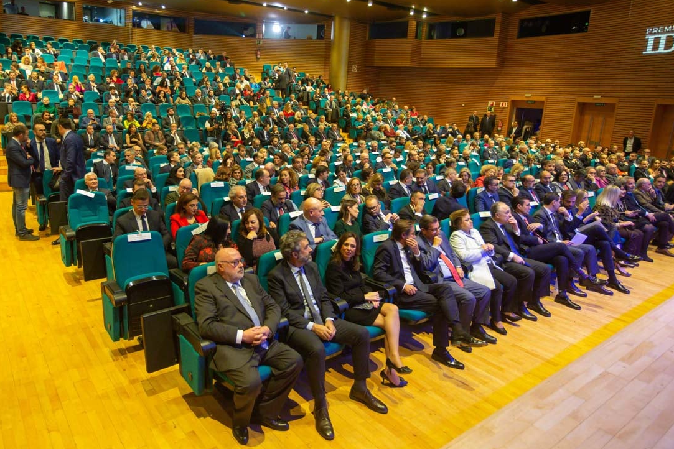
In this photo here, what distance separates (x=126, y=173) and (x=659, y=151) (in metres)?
12.6

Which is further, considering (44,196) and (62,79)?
(62,79)

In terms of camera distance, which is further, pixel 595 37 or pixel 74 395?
pixel 595 37

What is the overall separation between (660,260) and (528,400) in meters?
4.44

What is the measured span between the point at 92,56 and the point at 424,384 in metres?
12.8

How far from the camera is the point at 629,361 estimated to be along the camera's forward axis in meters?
3.14

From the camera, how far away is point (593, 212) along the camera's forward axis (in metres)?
5.20

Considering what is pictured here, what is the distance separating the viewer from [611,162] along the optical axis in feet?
29.7

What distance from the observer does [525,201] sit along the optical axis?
14.4ft

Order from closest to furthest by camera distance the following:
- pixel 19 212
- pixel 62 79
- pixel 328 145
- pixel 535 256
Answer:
pixel 535 256, pixel 19 212, pixel 328 145, pixel 62 79

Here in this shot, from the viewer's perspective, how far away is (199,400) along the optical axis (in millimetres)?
2788

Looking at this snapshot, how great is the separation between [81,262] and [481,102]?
48.8 feet

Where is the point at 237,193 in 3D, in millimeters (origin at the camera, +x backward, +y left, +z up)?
(-4143, 886, 280)

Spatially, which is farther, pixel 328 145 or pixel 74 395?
pixel 328 145

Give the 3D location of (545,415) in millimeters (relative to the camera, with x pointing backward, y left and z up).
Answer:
(-2558, -1150, -1055)

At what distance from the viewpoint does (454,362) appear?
3.24 m

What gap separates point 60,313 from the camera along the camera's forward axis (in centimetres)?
370

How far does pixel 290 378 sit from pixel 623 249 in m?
4.93

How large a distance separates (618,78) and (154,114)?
38.8ft

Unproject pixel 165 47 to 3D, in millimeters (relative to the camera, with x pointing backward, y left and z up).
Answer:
(-16981, 6248, 6469)

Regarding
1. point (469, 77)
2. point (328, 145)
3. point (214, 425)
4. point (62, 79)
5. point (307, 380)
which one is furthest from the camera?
point (469, 77)

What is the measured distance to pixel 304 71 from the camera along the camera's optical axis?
1913 centimetres

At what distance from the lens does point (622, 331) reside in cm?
361
